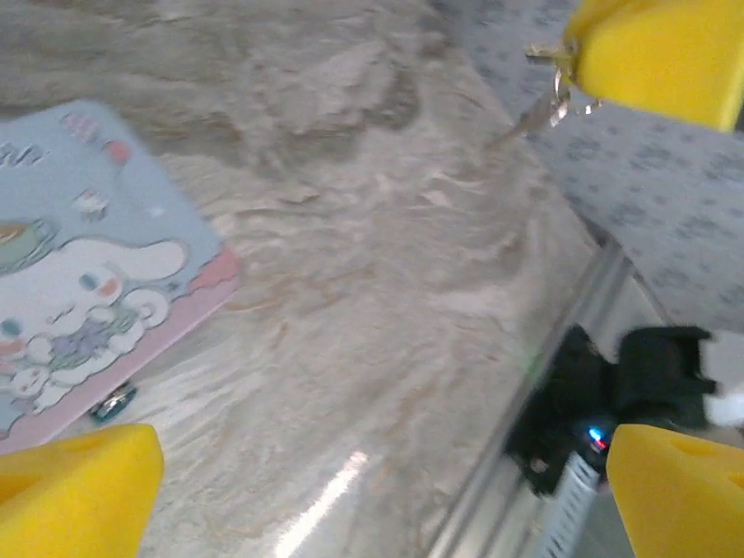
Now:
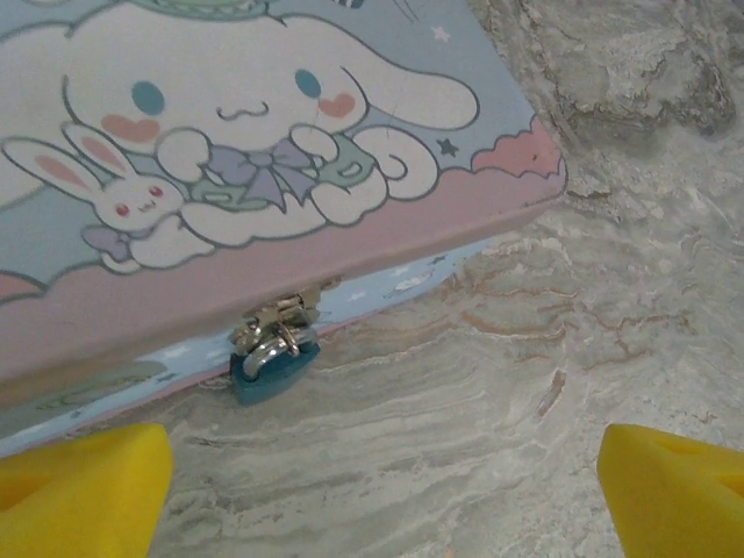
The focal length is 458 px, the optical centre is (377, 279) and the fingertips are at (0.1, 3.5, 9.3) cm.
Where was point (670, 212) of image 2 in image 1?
[363, 198]
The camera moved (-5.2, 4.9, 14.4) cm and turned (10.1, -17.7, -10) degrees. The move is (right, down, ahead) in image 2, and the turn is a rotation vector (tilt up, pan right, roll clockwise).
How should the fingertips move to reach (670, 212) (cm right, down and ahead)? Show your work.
Match in image 1: (363, 198)
Lens distortion: small
Corrected for the turn = (363, 198) rotated by (-10.1, 17.7, 10) degrees = (514, 290)
Parallax in x = 514 - 670 = -156 px
Pixels from centre = 514 - 377 = 137 px
Depth = (focal length · move right - pixels from centre · move ahead) / parallax = (458 · (-5.2) - 137 · 14.4) / (-156) = (-2381.6 - 1972.8) / (-156) = -4354.4 / (-156) = 27.9 cm
Right of the camera ≈ 18.1 cm
Down from the camera ≈ -4.2 cm
From the fingertips = (right, down, depth) - fingertips = (18.1, -4.2, 27.9) - (0.1, 3.5, 9.3) = (18.0, -7.7, 18.6) cm
Is that point where the fingertips would close? no
